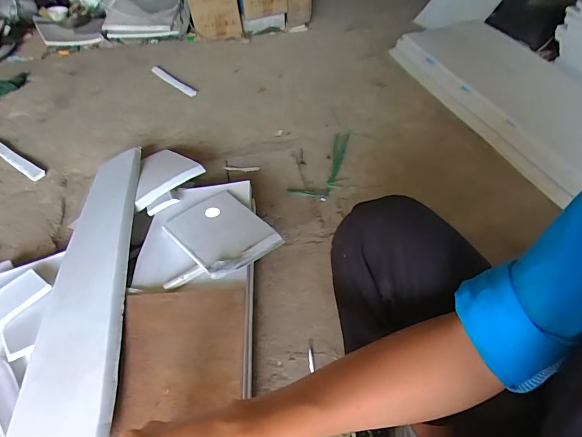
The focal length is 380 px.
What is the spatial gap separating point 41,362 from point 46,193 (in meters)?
0.538

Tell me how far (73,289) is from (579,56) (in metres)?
1.562

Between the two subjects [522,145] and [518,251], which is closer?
[518,251]

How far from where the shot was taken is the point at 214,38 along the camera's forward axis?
5.303ft

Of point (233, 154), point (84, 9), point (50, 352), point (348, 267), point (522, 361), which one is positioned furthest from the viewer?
point (84, 9)

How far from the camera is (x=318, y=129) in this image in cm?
119.4

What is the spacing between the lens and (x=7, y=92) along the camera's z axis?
4.369 ft

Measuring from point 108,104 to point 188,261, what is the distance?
2.750ft

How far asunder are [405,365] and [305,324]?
1.522 ft

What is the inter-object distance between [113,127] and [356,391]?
1165 mm

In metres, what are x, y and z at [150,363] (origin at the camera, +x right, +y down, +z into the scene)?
(-0.220, 0.226, 0.588)

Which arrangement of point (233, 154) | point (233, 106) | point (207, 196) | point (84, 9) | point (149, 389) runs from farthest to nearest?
point (84, 9) → point (233, 106) → point (233, 154) → point (207, 196) → point (149, 389)

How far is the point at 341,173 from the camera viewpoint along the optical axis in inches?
40.59

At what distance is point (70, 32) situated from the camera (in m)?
1.553

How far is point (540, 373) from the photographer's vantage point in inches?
10.37

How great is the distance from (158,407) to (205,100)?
1.011 metres

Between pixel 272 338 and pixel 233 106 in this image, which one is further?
pixel 233 106

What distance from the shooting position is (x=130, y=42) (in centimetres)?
162.9

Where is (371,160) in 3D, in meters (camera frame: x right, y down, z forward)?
(0.231, -0.166, 1.083)

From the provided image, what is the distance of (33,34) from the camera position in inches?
62.63

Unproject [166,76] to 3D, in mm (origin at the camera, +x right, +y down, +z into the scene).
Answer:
(-454, -518, 1387)

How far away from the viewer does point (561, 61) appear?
50.24 inches

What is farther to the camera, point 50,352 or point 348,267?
point 50,352
